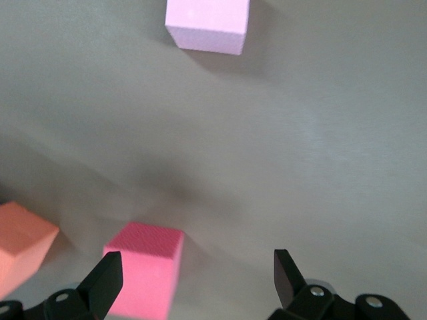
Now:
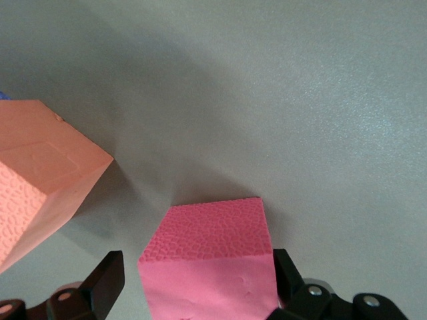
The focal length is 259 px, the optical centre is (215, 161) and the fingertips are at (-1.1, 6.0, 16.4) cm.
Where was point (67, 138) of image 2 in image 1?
[27, 221]
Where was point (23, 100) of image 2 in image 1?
[5, 204]
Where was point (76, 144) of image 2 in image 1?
[31, 224]
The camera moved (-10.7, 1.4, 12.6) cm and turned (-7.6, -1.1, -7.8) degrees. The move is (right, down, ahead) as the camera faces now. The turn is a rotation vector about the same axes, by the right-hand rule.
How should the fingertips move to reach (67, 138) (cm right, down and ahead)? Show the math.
Match in image 1: (27, 221)
Lens distortion: small, but the shift is too small to rely on once the turn is undone
Depth ~ 14.4 cm
Right of the camera = (x - centre x) * depth / focal length = (67 - 215) * 14.4 / 259 = -8.2 cm
Down from the camera = (y - centre y) * depth / focal length = (138 - 161) * 14.4 / 259 = -1.3 cm
Offset = (right, down, depth) - fingertips = (-8.2, -1.3, 14.4) - (-1.1, 6.0, 16.4) = (-7.1, -7.3, -2.0) cm
Between the fingers? no
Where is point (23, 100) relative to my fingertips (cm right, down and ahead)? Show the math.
Match in image 1: (5, 204)
Lens distortion: small
Corrected for the turn = (5, 204) rotated by (7.6, 1.1, 7.8) degrees = (13, 141)
Shift in y = 141 - 100 = 41 px
Pixels from centre = 141 - 161 = -20 px
Depth = (focal length * move down - pixels from centre * move ahead) / shift = (259 * 1.4 - (-20) * 12.6) / 41 = (362.6 - (-252)) / 41 = 614.6 / 41 = 15.0 cm
Right of the camera = (x - centre x) * depth / focal length = (23 - 215) * 15.0 / 259 = -11.1 cm
Down from the camera = (y - centre y) * depth / focal length = (100 - 161) * 15.0 / 259 = -3.5 cm
Offset = (right, down, depth) - fingertips = (-11.1, -3.5, 15.0) - (-1.1, 6.0, 16.4) = (-10.0, -9.5, -1.4) cm
Between the fingers? no
